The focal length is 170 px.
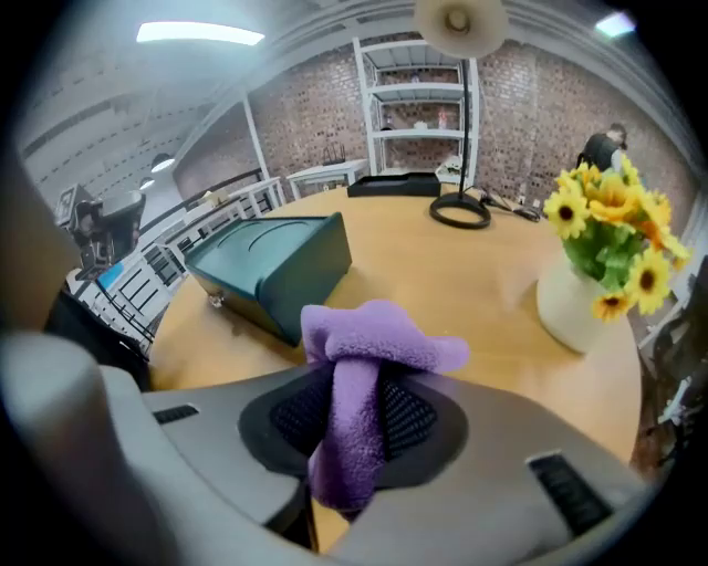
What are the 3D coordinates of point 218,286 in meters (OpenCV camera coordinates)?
(-0.154, 0.010, 0.158)

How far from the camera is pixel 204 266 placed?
0.178 metres

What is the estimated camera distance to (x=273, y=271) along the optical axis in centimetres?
12.6

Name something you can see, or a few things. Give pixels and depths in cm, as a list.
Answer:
- cloth [376, 338]: 8.1 cm
- tray [271, 272]: 12.5 cm

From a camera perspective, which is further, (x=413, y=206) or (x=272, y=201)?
(x=272, y=201)

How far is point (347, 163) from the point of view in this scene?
173.4cm

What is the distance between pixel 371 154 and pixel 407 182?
1.332 m

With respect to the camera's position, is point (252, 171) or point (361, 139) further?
point (252, 171)

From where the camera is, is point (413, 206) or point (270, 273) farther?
point (413, 206)

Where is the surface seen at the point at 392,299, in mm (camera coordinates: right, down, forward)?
(44, 24, 194)

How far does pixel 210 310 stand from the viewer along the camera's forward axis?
222mm

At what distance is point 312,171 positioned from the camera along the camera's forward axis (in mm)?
1648

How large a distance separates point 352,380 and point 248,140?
389.2 cm

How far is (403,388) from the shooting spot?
0.071m

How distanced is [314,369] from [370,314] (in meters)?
0.043

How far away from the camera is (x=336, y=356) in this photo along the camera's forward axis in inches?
3.34

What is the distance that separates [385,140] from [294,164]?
1546 mm

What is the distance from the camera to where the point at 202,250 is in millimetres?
230
